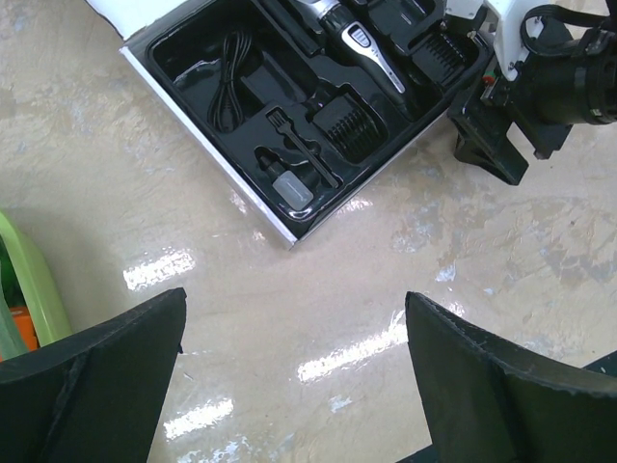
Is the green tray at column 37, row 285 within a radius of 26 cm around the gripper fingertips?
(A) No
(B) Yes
B
